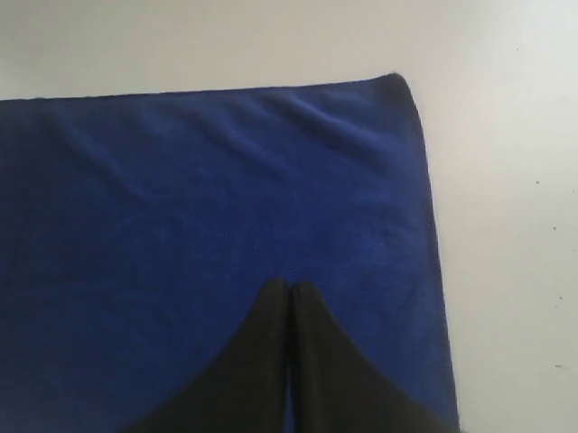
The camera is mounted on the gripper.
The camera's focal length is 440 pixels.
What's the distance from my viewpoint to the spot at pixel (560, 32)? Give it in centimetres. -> Approximately 38.8 cm.
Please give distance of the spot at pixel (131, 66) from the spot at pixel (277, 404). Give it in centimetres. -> 41.5 cm or so.
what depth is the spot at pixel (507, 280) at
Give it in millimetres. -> Approximately 311 mm.
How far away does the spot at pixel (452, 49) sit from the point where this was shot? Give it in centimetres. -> Roughly 39.3 cm from the viewpoint.
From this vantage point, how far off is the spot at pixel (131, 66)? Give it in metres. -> It's about 0.423 m away.
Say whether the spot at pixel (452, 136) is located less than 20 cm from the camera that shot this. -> No.
